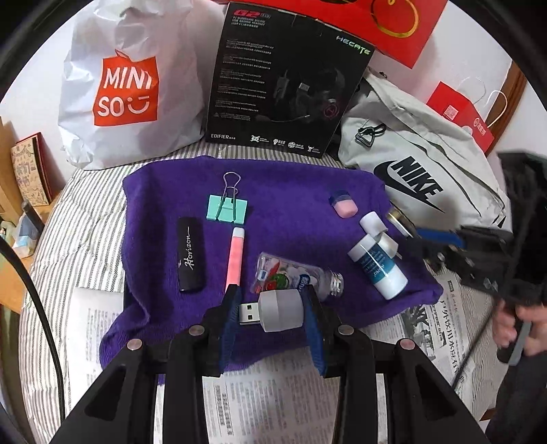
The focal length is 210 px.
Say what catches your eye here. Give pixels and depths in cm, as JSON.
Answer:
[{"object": "towel", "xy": [280, 191], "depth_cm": 26.9}, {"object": "newspaper", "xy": [274, 393], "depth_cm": 14.4}, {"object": "lighter", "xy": [190, 254], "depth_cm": 18.3}, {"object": "candy bottle", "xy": [296, 278], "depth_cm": 17.1}, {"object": "box", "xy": [284, 85], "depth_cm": 23.9}, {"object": "grey USB plug", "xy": [274, 310], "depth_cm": 10.5}]

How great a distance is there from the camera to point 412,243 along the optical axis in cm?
16.0

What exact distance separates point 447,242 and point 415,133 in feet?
0.757

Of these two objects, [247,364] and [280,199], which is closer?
[247,364]

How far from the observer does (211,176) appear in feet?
0.773

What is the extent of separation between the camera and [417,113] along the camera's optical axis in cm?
22.5

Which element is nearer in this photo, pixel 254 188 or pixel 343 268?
pixel 343 268

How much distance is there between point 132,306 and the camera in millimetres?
126

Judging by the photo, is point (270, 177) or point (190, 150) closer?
point (270, 177)

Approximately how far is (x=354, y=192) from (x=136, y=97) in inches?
12.56

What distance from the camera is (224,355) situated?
0.068m

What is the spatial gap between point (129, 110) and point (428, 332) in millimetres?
465

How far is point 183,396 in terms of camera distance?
42 mm

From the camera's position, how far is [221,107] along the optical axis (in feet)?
0.847

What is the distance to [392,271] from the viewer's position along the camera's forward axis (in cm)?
20.0

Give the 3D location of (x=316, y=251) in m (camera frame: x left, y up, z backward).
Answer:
(-0.052, -0.016, -0.233)

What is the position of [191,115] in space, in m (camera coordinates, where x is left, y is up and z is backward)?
(0.112, 0.173, -0.247)

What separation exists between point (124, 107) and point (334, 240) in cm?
29.5
